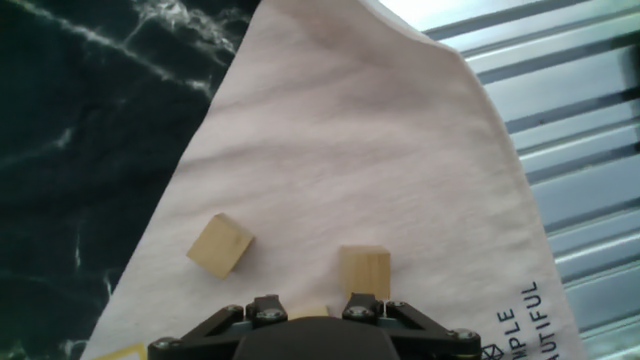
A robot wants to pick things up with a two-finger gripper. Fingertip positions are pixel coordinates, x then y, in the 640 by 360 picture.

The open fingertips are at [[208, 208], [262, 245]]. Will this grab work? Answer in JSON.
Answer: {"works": true}

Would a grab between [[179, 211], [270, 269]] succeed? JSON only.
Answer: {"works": true}

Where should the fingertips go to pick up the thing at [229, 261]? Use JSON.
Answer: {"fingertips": [[192, 221], [255, 264]]}

